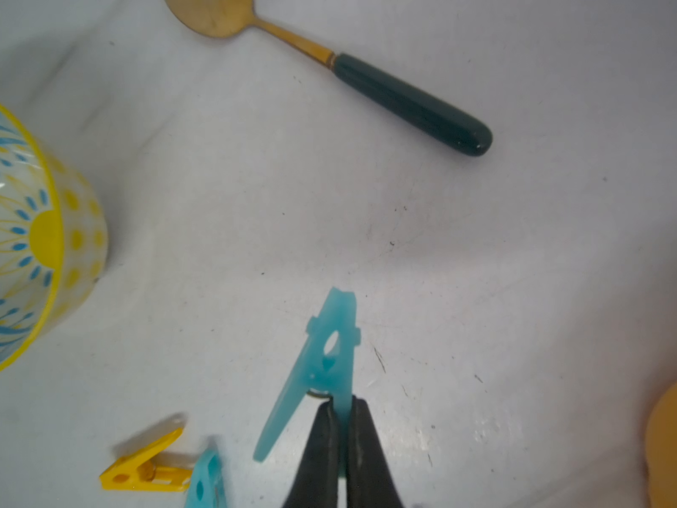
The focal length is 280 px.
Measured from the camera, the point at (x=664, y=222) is 13 cm away.
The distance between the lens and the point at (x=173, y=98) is 16 cm.
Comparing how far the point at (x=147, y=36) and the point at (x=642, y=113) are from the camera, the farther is the point at (x=147, y=36).
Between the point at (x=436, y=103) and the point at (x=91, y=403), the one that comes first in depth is the point at (x=436, y=103).
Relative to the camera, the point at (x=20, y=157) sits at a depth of 15 cm.
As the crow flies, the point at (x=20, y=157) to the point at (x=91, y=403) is 13 cm.
